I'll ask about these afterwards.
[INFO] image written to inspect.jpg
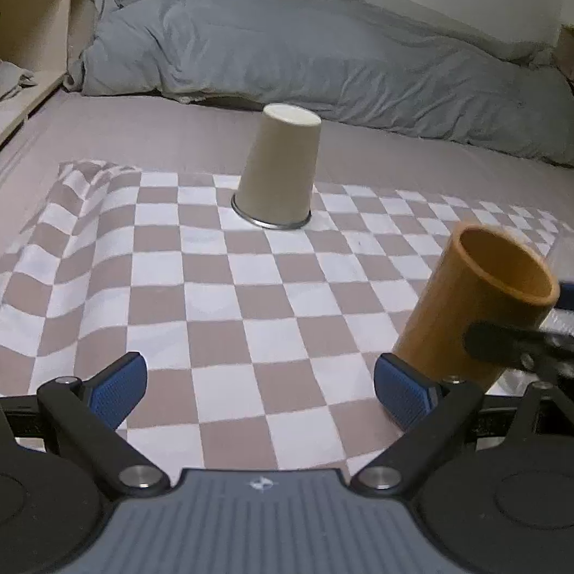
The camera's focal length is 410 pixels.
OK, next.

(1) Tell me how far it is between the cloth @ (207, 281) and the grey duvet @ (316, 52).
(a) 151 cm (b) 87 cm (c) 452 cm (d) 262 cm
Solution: b
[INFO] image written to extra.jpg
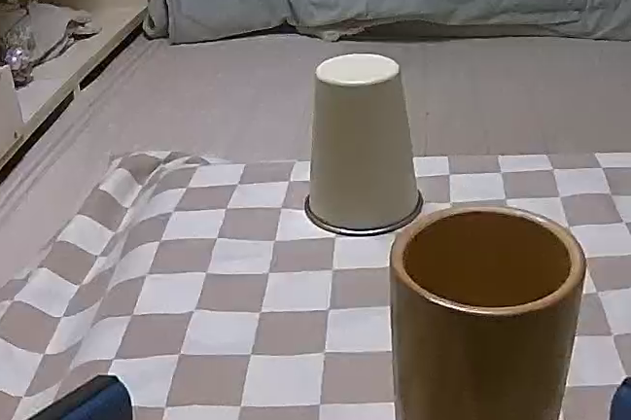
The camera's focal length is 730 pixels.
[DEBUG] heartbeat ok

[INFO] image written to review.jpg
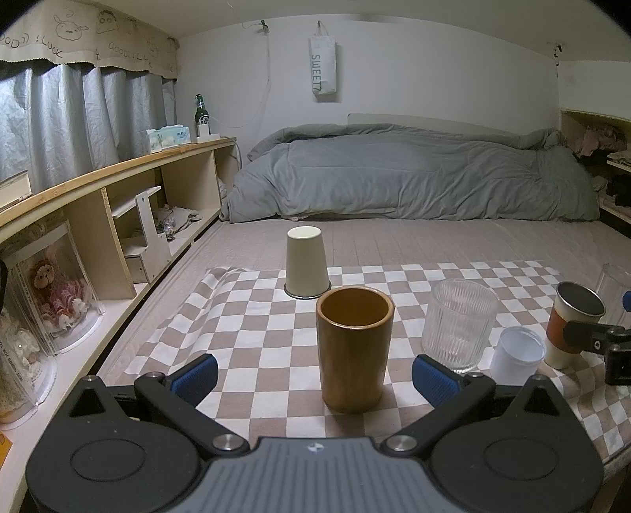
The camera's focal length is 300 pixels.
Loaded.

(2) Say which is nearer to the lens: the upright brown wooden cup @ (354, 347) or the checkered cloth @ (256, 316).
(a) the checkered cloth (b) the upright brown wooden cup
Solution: b
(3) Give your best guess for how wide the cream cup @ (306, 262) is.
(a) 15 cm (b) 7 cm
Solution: b
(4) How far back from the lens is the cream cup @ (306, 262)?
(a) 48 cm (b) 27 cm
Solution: a
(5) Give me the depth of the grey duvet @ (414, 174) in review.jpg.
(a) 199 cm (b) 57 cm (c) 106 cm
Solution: c
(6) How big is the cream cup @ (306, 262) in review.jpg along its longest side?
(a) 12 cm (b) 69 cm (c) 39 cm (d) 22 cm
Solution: a
